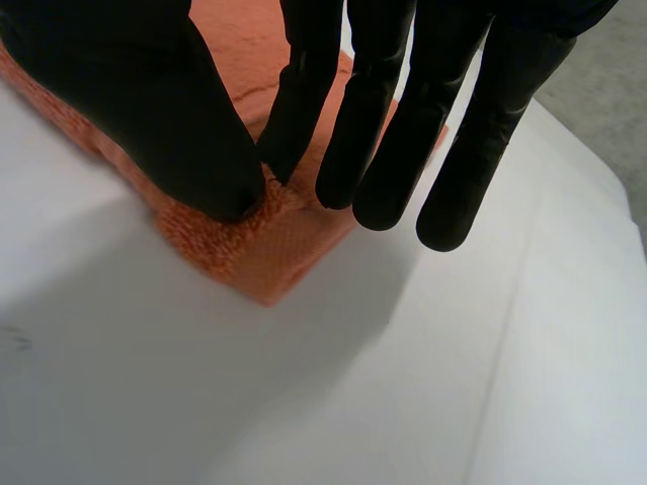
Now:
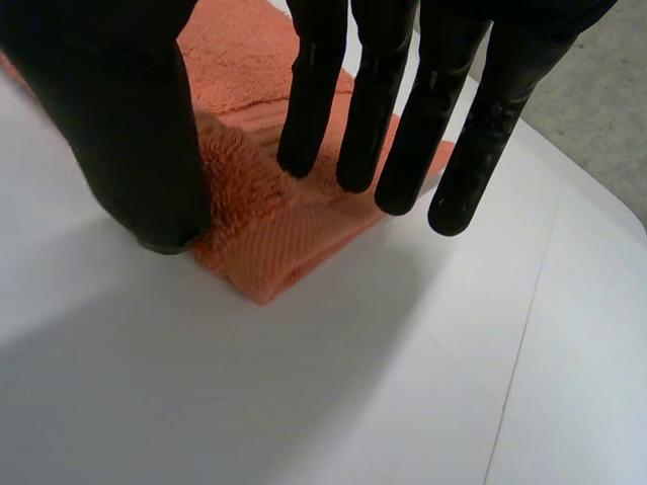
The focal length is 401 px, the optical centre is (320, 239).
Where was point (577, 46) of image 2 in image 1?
hidden
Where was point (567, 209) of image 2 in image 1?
[553, 177]
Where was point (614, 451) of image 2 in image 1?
[582, 413]
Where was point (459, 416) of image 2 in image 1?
[449, 394]
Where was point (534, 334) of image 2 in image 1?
[517, 310]
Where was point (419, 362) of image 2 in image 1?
[413, 347]
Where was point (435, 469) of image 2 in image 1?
[428, 444]
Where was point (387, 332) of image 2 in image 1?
[384, 320]
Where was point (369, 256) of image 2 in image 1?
[365, 245]
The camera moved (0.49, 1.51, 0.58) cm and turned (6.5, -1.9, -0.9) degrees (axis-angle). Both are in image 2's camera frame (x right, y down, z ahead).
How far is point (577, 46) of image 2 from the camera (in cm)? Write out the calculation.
Match in image 1: hidden, so can't triangulate
Estimated depth ≈ 52.1 cm
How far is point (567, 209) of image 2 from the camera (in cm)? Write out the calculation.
Match in image 1: (553, 177)
Lens distortion: small
With the camera's turn undone = (553, 177) rotated by (-6.5, 1.9, 0.9) degrees = (569, 226)
Disparity in y = 226 - 209 = 17 px
Pixels from centre = 226 - 239 = -13 px
Depth = (focal length * move down - pixels from centre * move ahead) / disparity = (401 * 1.51 - (-13) * 0.58) / 17 = (605.51 - (-7.54)) / 17 = 613.05 / 17 = 36.1 cm
